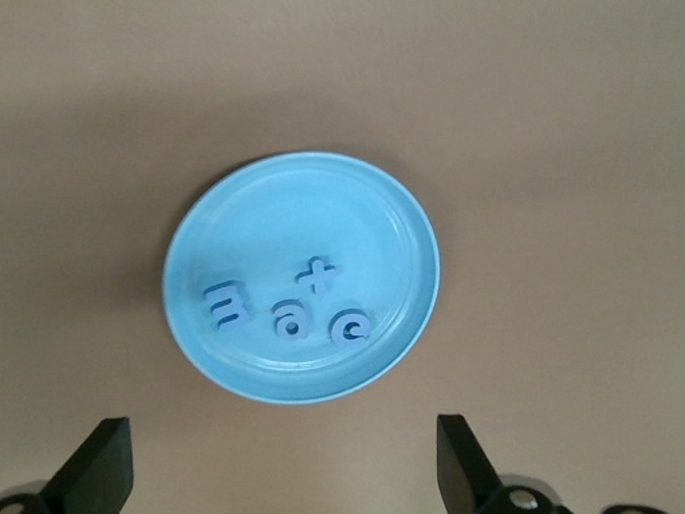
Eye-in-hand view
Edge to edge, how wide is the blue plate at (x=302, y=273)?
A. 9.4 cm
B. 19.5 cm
B
